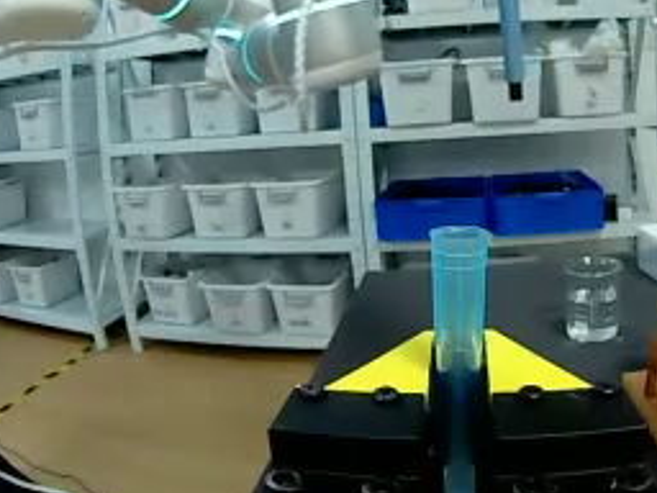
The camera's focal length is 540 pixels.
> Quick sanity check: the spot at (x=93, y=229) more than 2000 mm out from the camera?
yes
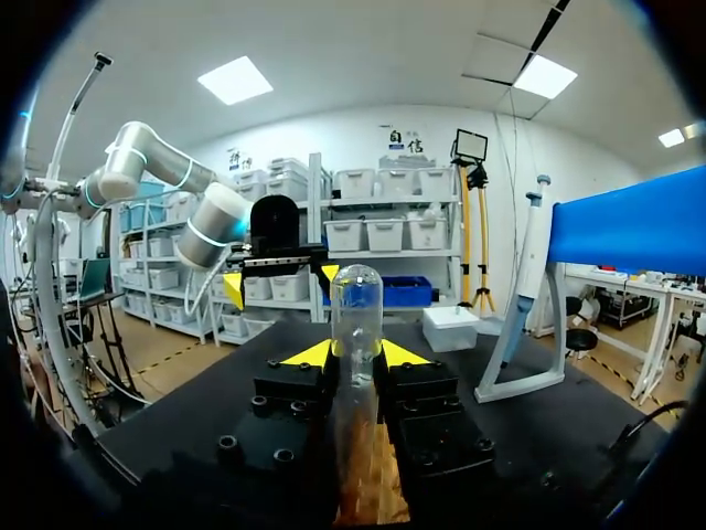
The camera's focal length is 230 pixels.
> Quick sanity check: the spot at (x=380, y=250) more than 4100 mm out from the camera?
no
